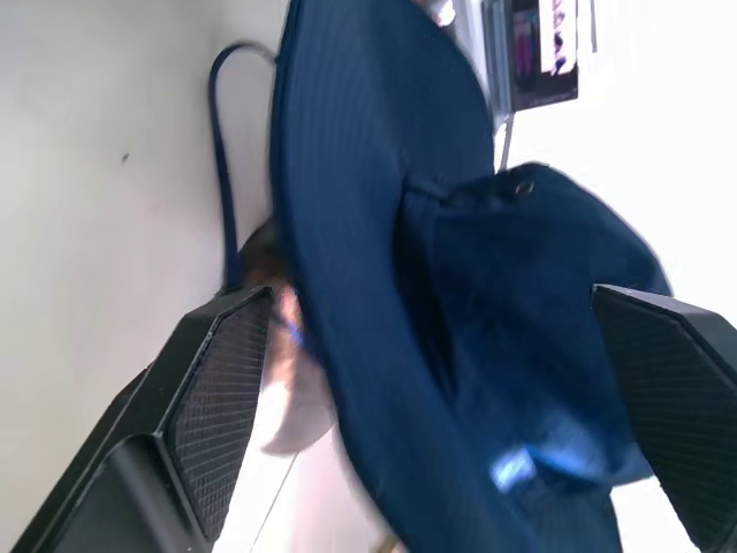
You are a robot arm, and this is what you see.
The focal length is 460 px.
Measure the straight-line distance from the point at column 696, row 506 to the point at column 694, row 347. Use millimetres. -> About 26mm.
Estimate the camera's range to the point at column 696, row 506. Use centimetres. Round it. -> Roughly 7cm from the viewpoint.
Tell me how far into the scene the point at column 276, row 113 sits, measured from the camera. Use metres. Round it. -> It's 0.08m away.
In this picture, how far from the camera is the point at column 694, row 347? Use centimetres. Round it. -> Around 7cm.
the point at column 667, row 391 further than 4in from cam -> nope
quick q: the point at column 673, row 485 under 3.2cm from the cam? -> nope
